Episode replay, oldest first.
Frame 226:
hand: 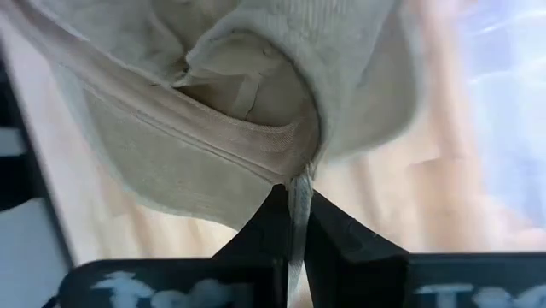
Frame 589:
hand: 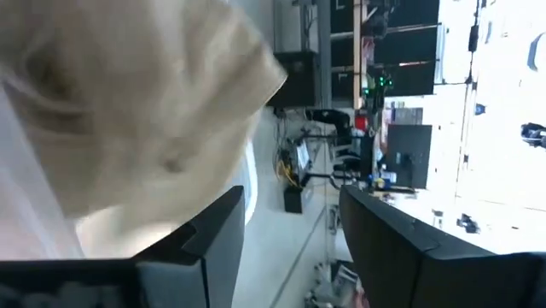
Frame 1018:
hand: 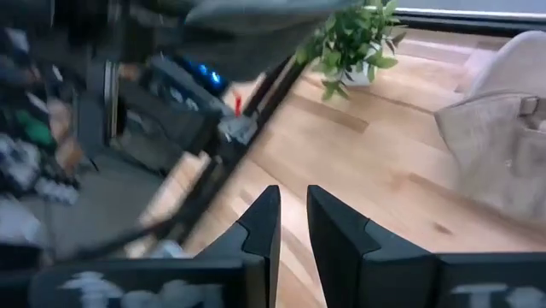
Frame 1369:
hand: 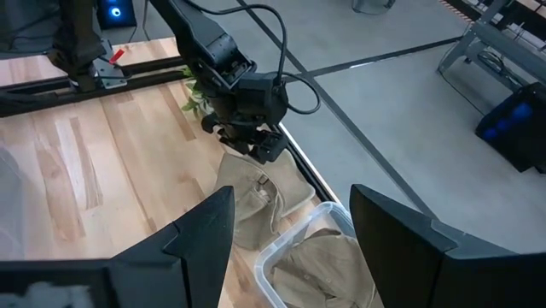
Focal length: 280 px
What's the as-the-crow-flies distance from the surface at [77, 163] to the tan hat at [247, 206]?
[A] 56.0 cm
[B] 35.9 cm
[B] 35.9 cm
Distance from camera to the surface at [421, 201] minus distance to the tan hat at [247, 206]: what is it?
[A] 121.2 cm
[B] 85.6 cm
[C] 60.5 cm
[A] 121.2 cm
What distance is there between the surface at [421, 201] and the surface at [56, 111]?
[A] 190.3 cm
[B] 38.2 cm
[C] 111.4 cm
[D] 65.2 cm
[A] 190.3 cm
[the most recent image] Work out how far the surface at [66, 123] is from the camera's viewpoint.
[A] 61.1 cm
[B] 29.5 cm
[A] 61.1 cm
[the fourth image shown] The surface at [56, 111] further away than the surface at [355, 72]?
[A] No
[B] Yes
[A] No
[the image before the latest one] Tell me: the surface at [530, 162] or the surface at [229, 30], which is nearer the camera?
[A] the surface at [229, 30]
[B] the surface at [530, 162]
[A] the surface at [229, 30]
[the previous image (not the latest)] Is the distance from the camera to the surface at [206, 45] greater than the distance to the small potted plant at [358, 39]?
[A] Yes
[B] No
[B] No
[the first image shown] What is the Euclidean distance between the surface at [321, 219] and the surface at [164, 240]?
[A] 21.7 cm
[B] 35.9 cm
[B] 35.9 cm
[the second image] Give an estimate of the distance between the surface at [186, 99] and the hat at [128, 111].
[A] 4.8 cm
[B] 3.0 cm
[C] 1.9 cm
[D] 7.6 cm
[A] 4.8 cm
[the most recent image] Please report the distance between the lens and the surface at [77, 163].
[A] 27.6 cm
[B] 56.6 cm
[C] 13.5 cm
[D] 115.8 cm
[B] 56.6 cm
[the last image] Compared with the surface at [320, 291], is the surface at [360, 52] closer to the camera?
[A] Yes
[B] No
[B] No
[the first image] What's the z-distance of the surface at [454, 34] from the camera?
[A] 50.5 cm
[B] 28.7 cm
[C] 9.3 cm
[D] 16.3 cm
[B] 28.7 cm
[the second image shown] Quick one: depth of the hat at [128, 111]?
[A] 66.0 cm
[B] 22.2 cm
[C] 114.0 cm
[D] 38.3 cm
[B] 22.2 cm
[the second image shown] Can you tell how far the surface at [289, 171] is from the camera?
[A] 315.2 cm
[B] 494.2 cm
[A] 315.2 cm
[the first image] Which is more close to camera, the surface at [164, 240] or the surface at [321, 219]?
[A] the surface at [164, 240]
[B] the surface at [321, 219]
[B] the surface at [321, 219]
